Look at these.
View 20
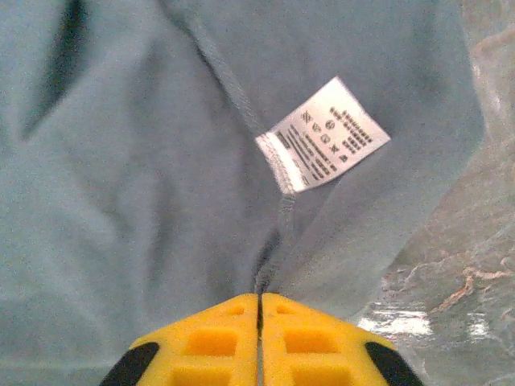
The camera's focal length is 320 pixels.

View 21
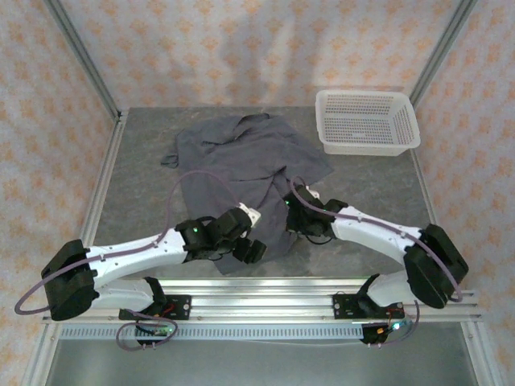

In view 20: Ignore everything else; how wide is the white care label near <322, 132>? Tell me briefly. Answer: About 4.6 cm, judging by the image.
